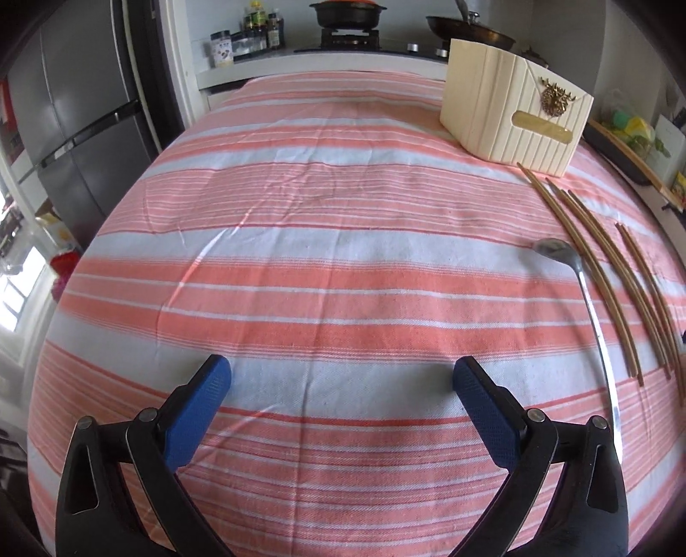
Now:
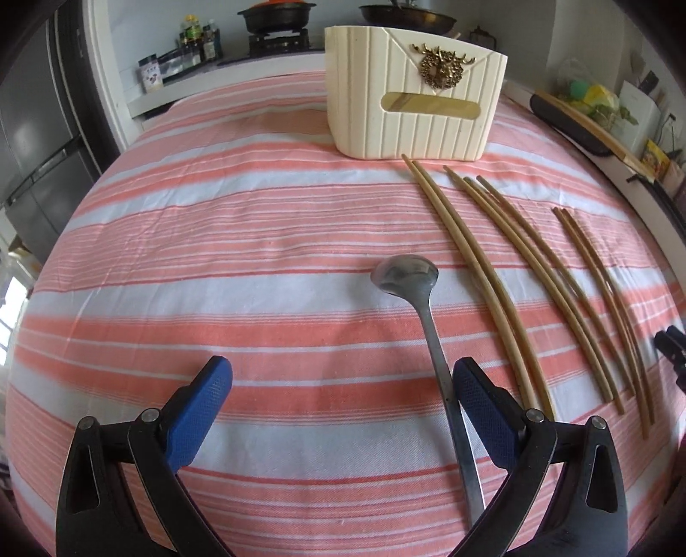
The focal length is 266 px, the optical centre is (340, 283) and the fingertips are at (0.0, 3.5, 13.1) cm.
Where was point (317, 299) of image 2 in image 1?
[502, 261]
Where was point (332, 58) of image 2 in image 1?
[458, 70]
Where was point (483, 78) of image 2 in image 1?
[578, 113]
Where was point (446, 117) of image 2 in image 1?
[550, 138]
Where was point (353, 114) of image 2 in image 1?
[488, 122]
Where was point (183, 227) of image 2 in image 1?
[347, 183]
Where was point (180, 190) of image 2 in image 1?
[322, 151]
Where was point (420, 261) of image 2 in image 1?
[562, 243]
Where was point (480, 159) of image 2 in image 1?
[563, 176]
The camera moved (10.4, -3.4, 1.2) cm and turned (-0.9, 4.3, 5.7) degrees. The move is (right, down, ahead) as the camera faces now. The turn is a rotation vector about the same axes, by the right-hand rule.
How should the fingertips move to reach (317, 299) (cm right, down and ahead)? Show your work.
In image 1: (502, 261)
Lens distortion: too large to triangulate
Depth by eye: about 14.1 cm
Right of the camera = (x - centre x) * depth / focal length = (317 - 340) * 14.1 / 266 = -1.2 cm
Down from the camera = (y - centre y) * depth / focal length = (299 - 283) * 14.1 / 266 = 0.8 cm
From the fingertips = (right, down, depth) - fingertips = (-1.2, 0.8, 14.1) - (0.0, 3.5, 13.1) = (-1.2, -2.7, 1.0) cm
Would the fingertips close on that exact spot? no
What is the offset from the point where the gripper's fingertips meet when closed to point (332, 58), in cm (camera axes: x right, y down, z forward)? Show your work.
In image 1: (458, 70)
Lens distortion: too large to triangulate
Depth by eye: about 17.2 cm
Right of the camera: about -0.8 cm
Down from the camera: about -20.0 cm
From the fingertips = (right, down, depth) - fingertips = (-0.8, -20.0, 17.2) - (0.0, 3.5, 13.1) = (-0.8, -23.5, 4.1) cm
Would the fingertips close on that exact spot? no
